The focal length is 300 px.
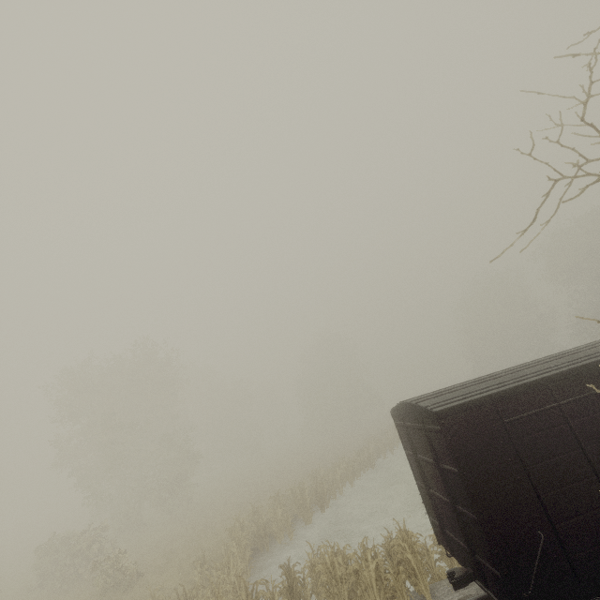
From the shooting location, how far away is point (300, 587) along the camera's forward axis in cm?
929

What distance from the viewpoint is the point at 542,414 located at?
254 inches

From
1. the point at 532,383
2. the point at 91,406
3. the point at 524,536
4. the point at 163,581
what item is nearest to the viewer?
the point at 524,536

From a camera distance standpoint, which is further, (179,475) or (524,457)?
(179,475)

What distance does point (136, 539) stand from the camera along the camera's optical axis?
80.8 feet

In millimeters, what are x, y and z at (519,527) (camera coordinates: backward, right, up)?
(-5750, 4214, -4357)

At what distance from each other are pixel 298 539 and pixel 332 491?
5013 millimetres

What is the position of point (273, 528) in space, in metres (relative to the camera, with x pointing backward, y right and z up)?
(-16.64, -1.48, -12.66)

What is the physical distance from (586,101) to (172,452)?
3489 cm

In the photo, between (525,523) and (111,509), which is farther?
(111,509)

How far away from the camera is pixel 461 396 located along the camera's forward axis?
6.95m

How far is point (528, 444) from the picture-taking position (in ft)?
20.5

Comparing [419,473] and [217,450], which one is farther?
[217,450]

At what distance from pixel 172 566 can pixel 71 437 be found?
1794 cm

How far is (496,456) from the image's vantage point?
6.17 m

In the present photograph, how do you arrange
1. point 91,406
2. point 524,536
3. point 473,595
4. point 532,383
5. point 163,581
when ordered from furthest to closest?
point 91,406 → point 163,581 → point 473,595 → point 532,383 → point 524,536

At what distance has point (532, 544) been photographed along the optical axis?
223 inches

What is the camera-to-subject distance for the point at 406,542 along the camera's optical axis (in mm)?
8812

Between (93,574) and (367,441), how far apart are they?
74.1ft
